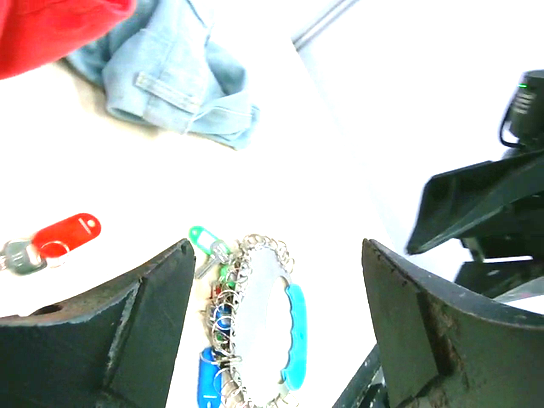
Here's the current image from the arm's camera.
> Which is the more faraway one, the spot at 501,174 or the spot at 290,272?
The spot at 290,272.
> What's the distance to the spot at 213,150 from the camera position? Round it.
~40 cm.
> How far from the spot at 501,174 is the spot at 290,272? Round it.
~25 cm.
